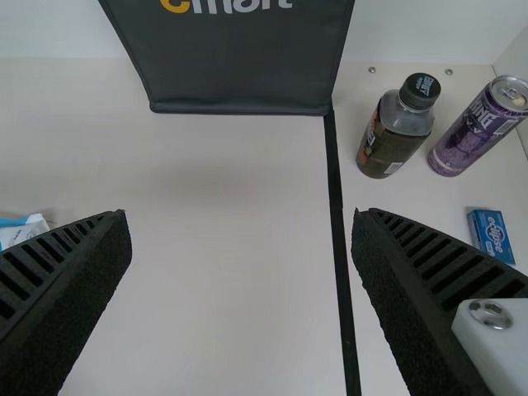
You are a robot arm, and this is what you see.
### Suppose the image were accidentally flipped top-to-bottom. On which side of centre would the black strip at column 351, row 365 then be, left or right?
right

### To move the small blue box at column 487, row 223 toward the middle of the image, do I slide it left or right?
left

### Panning which way, left or right, would be sensible if you want the black strip centred in the shot?
right

### If the small blue box at column 487, row 223 slid sideways at a constant speed, which way, left or right, would get it out of the photo sooner?
right

